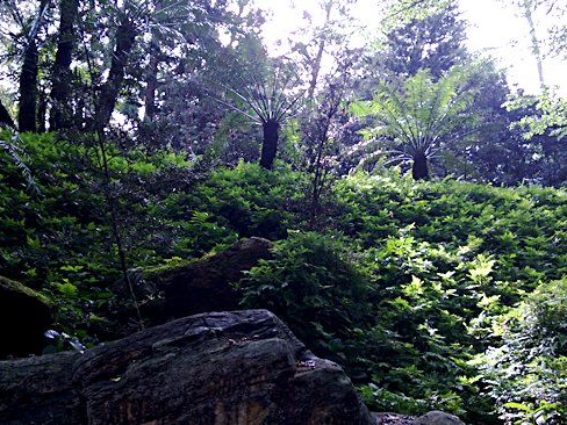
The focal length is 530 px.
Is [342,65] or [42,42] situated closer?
[42,42]

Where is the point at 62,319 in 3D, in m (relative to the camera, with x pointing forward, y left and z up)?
(4.34, 1.84, -0.90)

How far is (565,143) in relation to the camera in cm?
2000

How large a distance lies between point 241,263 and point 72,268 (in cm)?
174

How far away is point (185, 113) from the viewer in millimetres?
18710

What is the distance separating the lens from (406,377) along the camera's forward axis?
15.0ft

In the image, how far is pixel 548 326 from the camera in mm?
4712

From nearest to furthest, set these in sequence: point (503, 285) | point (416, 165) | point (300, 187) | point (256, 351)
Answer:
1. point (256, 351)
2. point (503, 285)
3. point (300, 187)
4. point (416, 165)

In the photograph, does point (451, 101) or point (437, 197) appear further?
point (451, 101)

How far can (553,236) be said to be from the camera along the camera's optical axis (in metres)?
8.39

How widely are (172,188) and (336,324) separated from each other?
6.97 feet

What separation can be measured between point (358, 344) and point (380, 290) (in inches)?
54.6

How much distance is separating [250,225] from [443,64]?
1870 centimetres

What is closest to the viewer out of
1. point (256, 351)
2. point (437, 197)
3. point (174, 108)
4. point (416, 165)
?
point (256, 351)

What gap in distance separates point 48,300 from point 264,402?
220cm

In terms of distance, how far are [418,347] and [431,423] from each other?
1917 millimetres

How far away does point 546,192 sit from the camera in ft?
36.4

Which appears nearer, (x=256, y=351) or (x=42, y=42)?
(x=256, y=351)

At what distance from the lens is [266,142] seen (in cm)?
1231

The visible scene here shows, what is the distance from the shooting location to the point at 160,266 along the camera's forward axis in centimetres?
569

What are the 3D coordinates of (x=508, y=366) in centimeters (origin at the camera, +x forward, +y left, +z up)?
(449, -187, -128)

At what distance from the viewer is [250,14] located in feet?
63.1

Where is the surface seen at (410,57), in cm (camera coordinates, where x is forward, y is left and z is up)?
(2433, -578, 706)
